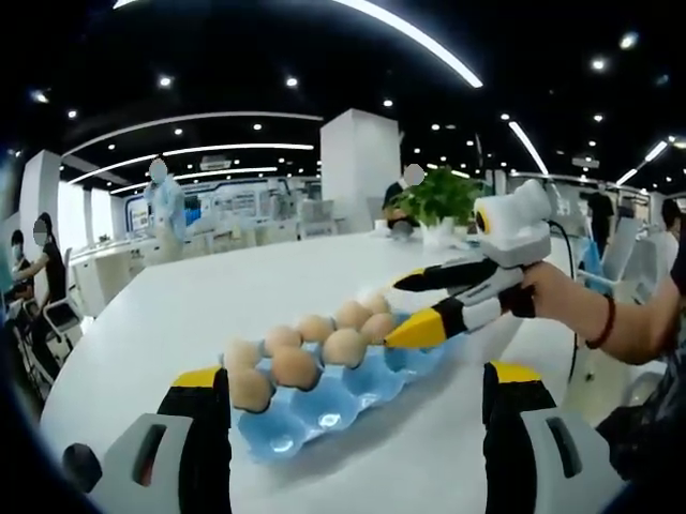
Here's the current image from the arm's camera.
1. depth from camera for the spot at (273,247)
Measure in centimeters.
about 107.0 cm
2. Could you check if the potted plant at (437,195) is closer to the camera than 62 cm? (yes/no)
no
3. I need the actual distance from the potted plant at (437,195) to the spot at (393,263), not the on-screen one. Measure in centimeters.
about 35.5 cm
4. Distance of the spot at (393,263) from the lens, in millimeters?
about 695 mm
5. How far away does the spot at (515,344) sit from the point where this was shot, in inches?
about 9.5 in
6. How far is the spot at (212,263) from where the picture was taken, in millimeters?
about 791 mm
